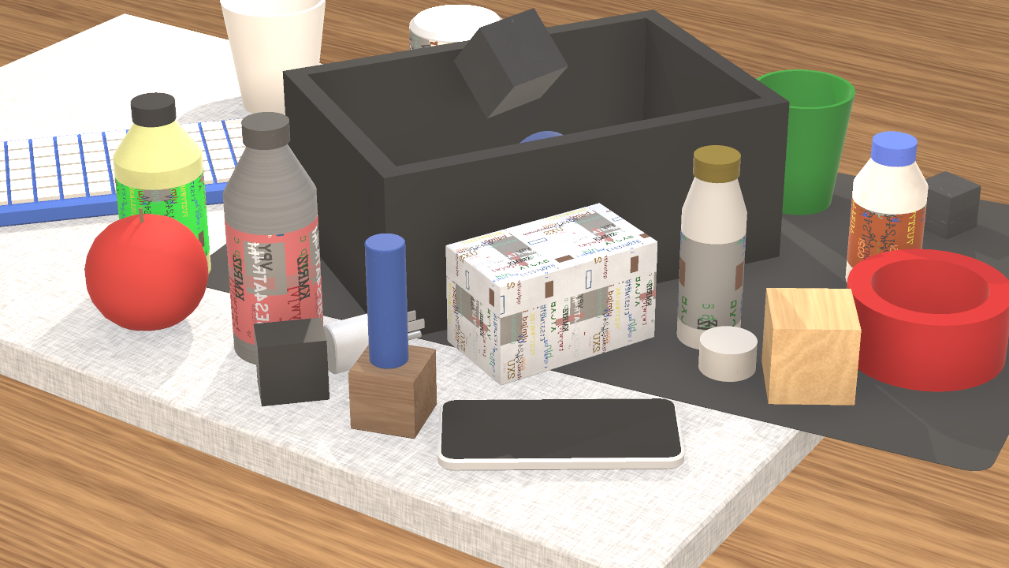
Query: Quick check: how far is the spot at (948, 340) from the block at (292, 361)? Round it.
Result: 0.4 m
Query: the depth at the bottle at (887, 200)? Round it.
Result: 1.4 m
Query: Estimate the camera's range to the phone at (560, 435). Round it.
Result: 1.2 m
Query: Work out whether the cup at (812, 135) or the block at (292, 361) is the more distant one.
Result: the cup
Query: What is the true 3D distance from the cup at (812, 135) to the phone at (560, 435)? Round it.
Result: 0.4 m
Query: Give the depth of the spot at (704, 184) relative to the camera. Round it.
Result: 1.3 m
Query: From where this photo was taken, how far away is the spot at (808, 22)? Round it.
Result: 3.8 m
